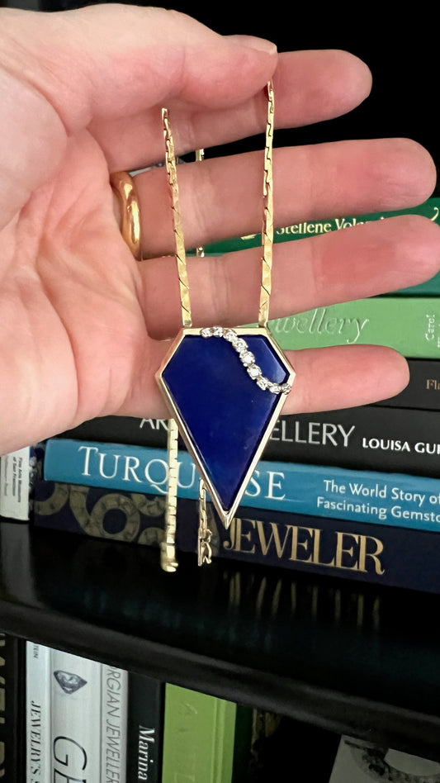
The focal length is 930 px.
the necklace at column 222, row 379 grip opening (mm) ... 30
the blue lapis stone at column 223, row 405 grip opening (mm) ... 22
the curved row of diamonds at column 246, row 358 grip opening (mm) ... 3
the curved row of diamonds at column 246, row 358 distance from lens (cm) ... 20.2
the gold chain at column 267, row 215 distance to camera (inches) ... 8.2
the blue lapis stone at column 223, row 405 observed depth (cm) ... 20.3
